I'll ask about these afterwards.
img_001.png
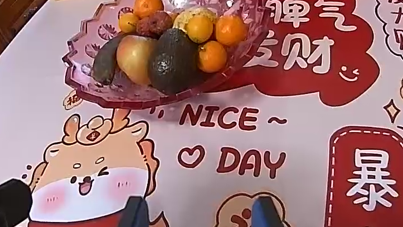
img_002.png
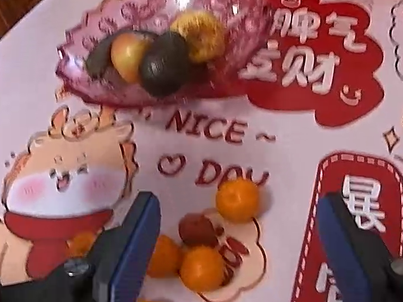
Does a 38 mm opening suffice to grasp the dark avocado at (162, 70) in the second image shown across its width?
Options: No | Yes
No
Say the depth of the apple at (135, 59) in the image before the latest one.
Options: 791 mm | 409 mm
409 mm
